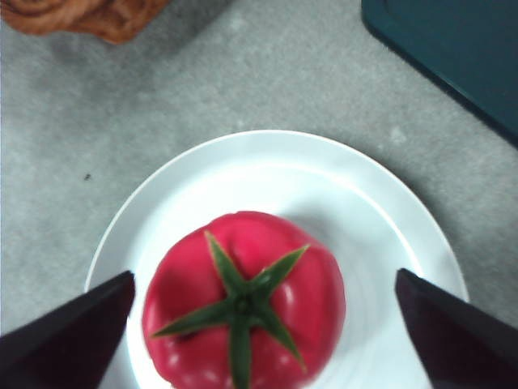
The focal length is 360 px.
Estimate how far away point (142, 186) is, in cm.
20.2
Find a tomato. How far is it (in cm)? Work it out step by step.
Position in the image: (306, 299)
Endpoints: (145, 300), (344, 300)
Apparent size = 344 - 145 = 199 px
True size ~ 7.3 cm
Depth = focal length * true size / apparent size = 360 * 7.3 / 199 = 13.2 cm
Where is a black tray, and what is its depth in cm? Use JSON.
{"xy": [461, 42], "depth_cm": 19.4}
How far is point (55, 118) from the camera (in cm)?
25.1
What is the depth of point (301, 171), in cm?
19.6
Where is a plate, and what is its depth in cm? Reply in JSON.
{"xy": [306, 178], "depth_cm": 19.5}
